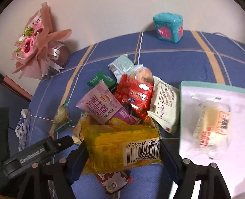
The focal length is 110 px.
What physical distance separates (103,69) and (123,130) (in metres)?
0.233

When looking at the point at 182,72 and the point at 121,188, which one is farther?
the point at 182,72

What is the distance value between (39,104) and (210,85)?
0.610 m

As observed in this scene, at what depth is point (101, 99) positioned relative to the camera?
160 mm

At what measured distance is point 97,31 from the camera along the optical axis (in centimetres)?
37.8

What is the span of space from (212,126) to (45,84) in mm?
660

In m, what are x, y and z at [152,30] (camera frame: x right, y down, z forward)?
(0.113, -0.275, 0.335)

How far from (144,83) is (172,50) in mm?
165

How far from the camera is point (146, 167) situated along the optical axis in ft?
0.454

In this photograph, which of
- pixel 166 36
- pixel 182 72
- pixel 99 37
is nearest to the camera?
pixel 182 72

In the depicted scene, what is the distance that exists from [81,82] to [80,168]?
10.80 inches

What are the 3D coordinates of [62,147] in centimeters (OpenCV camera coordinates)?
(-8.8, 6.7, 12.2)

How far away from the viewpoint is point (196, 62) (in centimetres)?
19.7

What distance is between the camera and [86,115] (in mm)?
189

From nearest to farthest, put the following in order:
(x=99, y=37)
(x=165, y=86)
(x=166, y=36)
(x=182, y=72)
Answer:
(x=165, y=86)
(x=182, y=72)
(x=166, y=36)
(x=99, y=37)

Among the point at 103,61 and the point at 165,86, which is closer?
the point at 165,86

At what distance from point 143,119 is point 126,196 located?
0.140 m

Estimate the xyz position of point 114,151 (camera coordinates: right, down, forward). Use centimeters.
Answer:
(-0.7, 4.6, 8.5)

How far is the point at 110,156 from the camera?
8.3cm

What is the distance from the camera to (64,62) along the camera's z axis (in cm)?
43.1

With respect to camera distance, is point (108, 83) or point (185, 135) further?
point (108, 83)

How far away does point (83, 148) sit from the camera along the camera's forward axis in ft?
0.278

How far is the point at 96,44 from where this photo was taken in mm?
416
